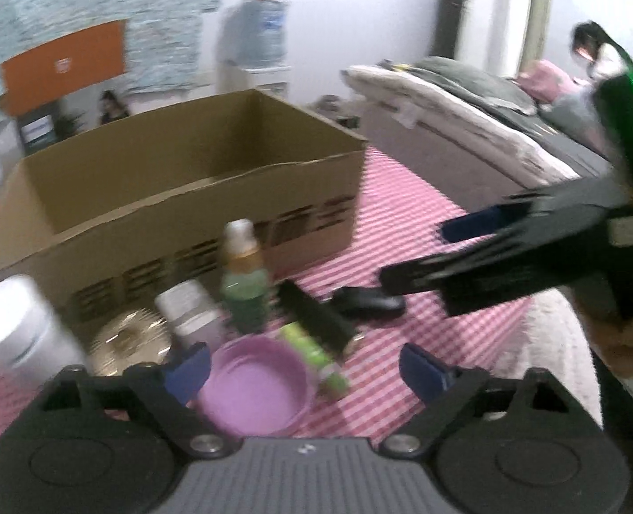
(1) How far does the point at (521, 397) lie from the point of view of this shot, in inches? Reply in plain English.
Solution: In camera coordinates, the point at (521, 397) has a depth of 2.7 in.
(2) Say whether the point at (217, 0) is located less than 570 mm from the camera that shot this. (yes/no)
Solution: No.
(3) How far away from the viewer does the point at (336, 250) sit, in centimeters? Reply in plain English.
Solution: Relative to the camera, the point at (336, 250) sits at a depth of 31.8 cm.
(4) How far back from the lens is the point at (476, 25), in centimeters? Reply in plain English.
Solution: In this image, the depth of the point at (476, 25) is roughly 223.0 cm.
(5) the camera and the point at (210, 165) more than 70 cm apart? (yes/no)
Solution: No.
